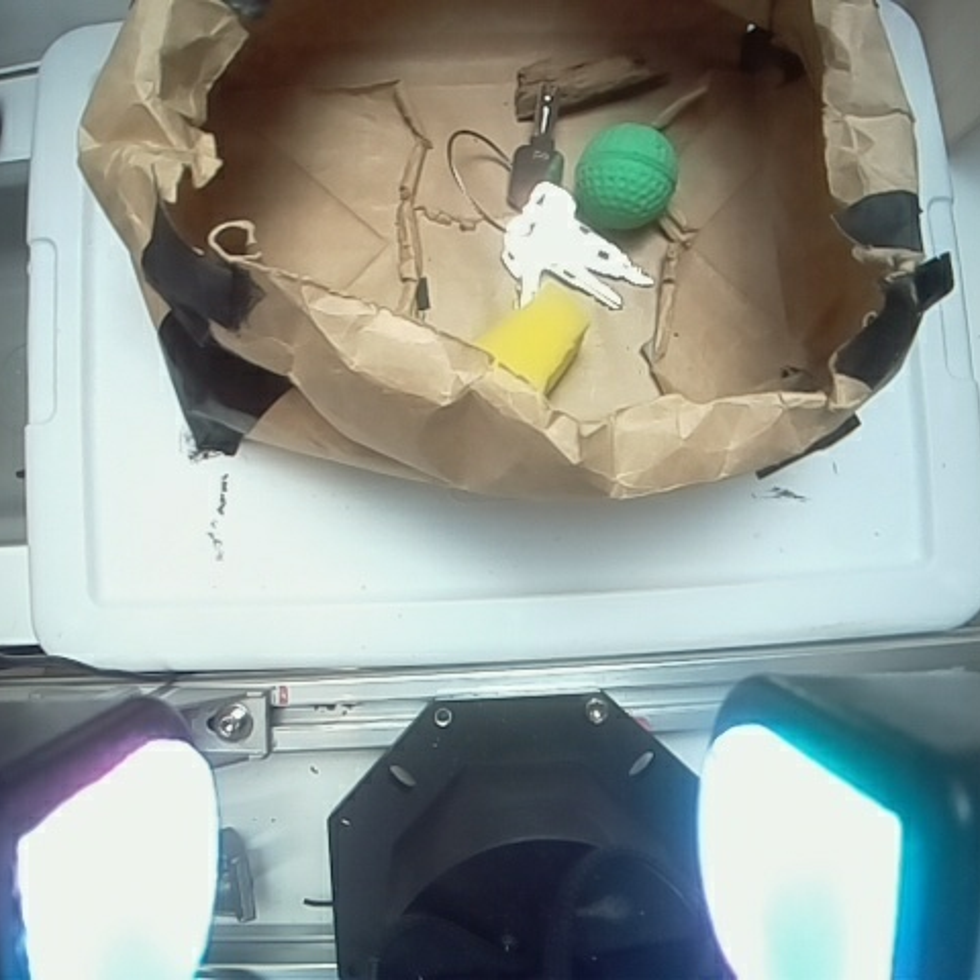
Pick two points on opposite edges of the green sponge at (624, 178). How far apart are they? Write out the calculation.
Real size ≈ 4.0 cm
Endpoints: (575, 174), (677, 184)
Apparent size = √((677 - 575)² + (184 - 174)²) = 102 px
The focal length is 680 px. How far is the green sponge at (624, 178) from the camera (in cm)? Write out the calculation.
Distance = focal length × real size / apparent size = 680 × 4.0 / 102 = 26.7 cm
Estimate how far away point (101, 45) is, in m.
0.297
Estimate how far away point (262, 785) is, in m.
0.290
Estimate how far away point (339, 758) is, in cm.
29.0
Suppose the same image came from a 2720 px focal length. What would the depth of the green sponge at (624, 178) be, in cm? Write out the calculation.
Distance = focal length × real size / apparent size = 2720 × 4.0 / 102 = 106.7 cm
